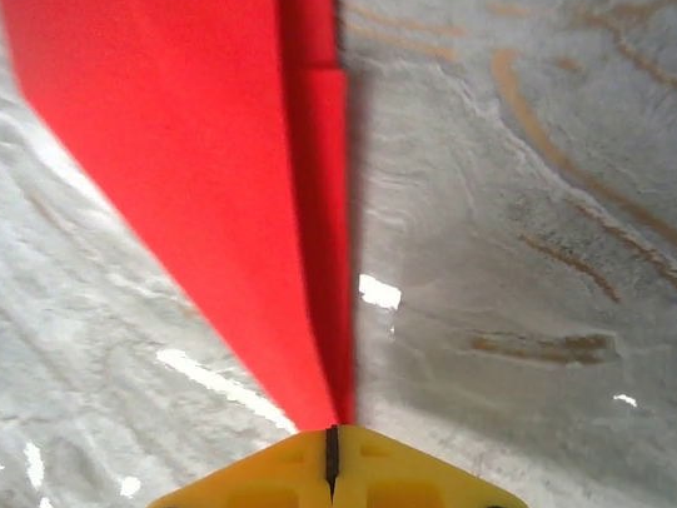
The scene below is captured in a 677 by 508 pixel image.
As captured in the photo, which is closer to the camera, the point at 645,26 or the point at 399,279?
the point at 645,26

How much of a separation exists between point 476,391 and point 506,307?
0.063ft

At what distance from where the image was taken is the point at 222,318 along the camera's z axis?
0.387 feet

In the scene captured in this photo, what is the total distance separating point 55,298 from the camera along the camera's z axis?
0.499 ft

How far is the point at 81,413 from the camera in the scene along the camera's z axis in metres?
0.167

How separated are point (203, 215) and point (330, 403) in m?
0.051

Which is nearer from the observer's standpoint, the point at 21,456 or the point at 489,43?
the point at 489,43

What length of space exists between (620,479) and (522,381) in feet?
0.081

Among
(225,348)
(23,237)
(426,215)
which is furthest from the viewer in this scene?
(23,237)

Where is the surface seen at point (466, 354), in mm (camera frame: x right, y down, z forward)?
(25, 20, 94)

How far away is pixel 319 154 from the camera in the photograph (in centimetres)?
9.2

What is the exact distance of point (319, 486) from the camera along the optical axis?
68 mm

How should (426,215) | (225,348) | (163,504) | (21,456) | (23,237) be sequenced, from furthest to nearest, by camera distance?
(21,456)
(23,237)
(225,348)
(426,215)
(163,504)

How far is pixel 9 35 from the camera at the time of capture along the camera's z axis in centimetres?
12.2

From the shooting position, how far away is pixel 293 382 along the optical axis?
0.113 meters

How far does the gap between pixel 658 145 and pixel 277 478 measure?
7.3cm

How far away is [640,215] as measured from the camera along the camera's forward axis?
0.074 m

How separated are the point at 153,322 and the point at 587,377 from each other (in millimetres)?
107

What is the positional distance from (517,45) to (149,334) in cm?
11.5

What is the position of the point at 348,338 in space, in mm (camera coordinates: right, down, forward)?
(2, 18, 104)

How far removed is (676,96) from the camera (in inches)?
2.68

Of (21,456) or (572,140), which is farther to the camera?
(21,456)

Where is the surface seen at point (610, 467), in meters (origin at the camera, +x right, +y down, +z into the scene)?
(0.049, 0.039, 0.088)
